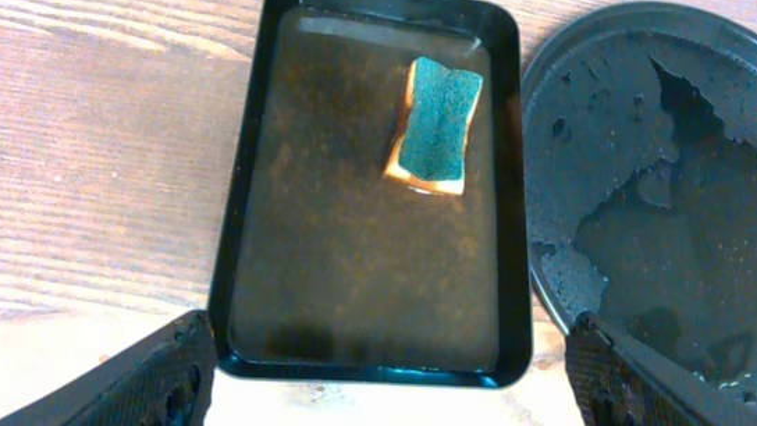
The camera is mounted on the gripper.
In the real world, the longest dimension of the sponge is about 90 millimetres.
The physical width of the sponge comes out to 48 millimetres.
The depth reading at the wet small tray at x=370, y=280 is 295 millimetres.
